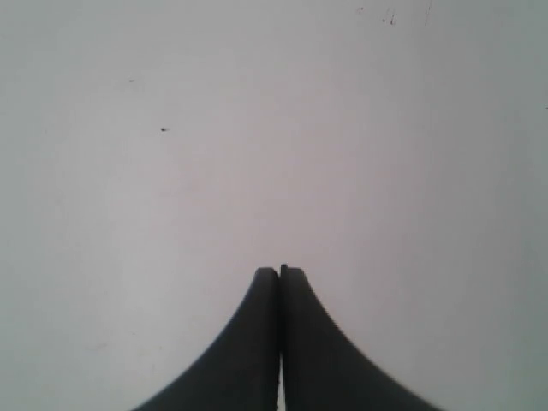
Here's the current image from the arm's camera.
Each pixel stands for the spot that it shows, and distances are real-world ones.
**What distance is there between the spot at <134, 141> and the spot at <200, 83>?**
5.1 cm

**Distance of the spot at <134, 141> from the lens?**
24.5 cm

**Please report the distance between the lens and the spot at <543, 67>.**
24.3 cm

**Estimate the camera's range to the spot at <200, 83>.**
24.6 cm

**Along the viewing direction, how far away is the spot at <321, 156>?**
24.3 cm

**Estimate depth: the spot at <452, 265>.**
24.0 cm

